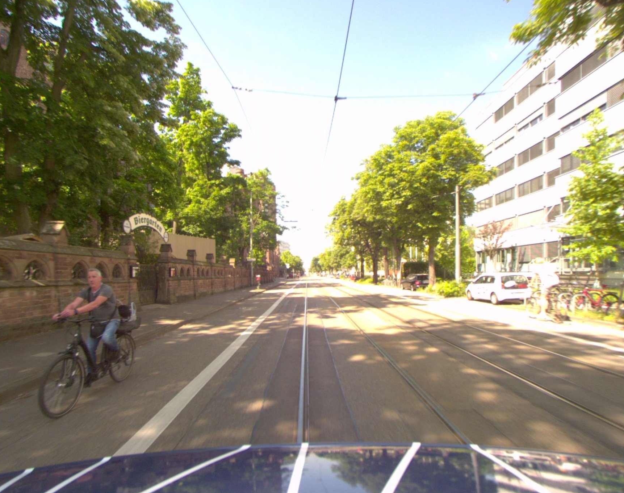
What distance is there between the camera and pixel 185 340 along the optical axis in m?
8.46

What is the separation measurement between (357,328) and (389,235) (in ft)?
98.7

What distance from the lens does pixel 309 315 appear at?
12498 millimetres

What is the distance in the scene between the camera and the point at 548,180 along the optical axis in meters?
30.6

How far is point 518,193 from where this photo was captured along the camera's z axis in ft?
114

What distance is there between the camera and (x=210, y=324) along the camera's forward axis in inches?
435

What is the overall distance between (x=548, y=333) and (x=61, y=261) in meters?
13.1

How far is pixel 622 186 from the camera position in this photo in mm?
9657

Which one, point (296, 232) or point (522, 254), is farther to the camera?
point (296, 232)

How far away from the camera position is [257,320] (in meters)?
11.6

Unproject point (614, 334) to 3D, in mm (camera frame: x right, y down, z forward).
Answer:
(8202, 2414, 8937)

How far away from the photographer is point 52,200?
1170cm

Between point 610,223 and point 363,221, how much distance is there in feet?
99.3

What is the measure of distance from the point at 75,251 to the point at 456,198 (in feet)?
69.2

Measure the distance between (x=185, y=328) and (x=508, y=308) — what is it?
13.0 m

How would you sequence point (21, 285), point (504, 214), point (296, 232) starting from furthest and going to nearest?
1. point (296, 232)
2. point (504, 214)
3. point (21, 285)

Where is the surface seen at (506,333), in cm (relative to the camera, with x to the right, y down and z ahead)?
(524, 235, 882)

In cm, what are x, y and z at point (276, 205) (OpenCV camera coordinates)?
(-498, -552, 4661)

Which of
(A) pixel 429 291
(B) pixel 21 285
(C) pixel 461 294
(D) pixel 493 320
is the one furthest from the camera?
(A) pixel 429 291

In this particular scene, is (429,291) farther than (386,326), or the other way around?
(429,291)

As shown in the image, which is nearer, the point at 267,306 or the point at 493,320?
the point at 493,320

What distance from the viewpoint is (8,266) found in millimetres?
7242

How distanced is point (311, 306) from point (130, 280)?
7951 mm
